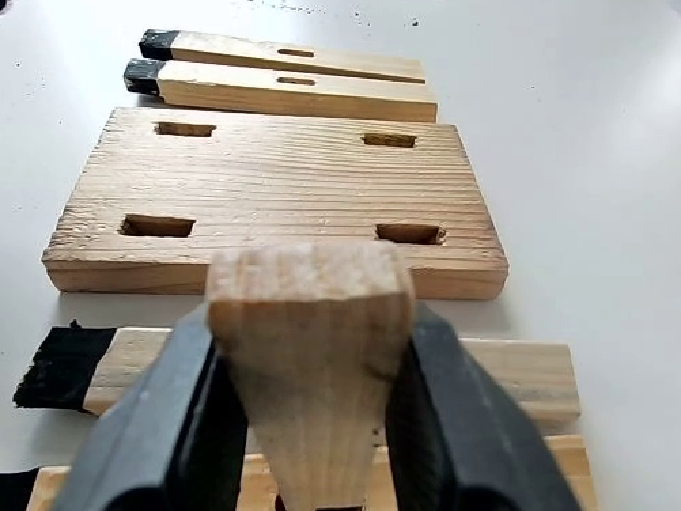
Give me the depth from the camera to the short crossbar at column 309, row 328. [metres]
0.066 metres
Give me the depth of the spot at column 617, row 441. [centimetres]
19.3 centimetres
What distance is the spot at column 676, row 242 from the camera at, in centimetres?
28.3 centimetres
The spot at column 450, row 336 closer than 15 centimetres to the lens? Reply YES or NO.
YES
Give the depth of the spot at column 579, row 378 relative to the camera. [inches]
8.3 inches
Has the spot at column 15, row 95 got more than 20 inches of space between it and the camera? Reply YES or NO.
NO
